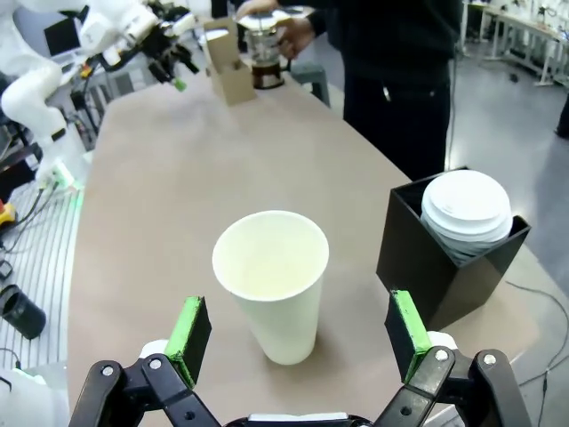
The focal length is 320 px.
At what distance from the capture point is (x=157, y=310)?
15.86 inches

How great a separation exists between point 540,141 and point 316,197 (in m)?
2.817

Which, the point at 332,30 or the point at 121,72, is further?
the point at 121,72

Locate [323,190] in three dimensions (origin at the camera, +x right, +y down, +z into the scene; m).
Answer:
(0.065, -0.050, 0.536)

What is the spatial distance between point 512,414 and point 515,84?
179.29 inches

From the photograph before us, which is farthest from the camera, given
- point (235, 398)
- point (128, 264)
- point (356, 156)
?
point (356, 156)

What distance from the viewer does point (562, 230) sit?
4.784ft

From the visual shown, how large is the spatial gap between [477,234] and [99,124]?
8.874 feet

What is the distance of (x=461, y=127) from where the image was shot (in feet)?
7.669

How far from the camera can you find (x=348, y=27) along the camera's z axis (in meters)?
0.637

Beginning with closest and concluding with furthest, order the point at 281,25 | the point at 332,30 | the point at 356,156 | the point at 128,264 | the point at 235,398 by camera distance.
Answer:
the point at 235,398 < the point at 128,264 < the point at 356,156 < the point at 332,30 < the point at 281,25

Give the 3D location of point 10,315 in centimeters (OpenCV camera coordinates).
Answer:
(-56.0, 19.3, 47.2)

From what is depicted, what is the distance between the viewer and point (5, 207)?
2.584 feet

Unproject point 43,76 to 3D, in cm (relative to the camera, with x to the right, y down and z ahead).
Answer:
(-70.9, -42.7, 69.6)

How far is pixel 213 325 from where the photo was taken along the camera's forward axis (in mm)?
381

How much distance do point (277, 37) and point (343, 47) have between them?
213 millimetres

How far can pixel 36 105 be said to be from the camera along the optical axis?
0.697 meters

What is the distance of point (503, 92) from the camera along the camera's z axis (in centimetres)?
288.7

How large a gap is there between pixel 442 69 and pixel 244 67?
491mm

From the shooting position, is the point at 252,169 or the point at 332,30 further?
the point at 332,30

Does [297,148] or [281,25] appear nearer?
[297,148]

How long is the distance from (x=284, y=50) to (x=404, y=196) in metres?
0.717

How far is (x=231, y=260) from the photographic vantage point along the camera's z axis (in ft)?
0.874
